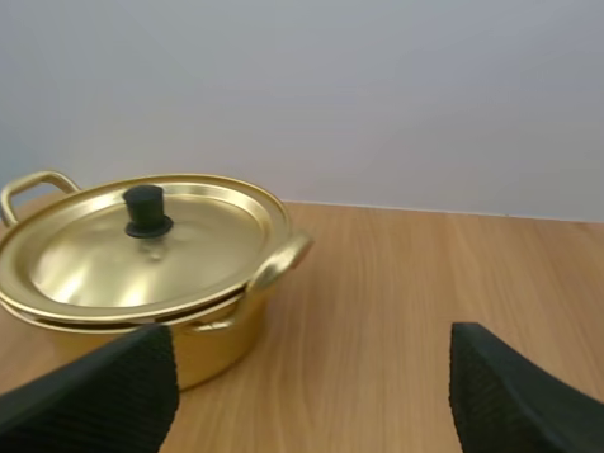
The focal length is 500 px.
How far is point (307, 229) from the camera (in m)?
0.477
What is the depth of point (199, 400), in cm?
29.5
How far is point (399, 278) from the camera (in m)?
0.409
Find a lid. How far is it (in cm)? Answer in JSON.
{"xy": [137, 249], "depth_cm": 29.2}
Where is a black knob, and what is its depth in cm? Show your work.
Location: (144, 198)
Endpoints: (146, 185), (149, 238)
Apparent size = sqrt((149 - 146)^2 + (238 - 185)^2) = 53 px
Actual size ≈ 3.3 cm
Distance from the camera = focal length * actual size / apparent size = 500 * 3.3 / 53 = 31.1 cm
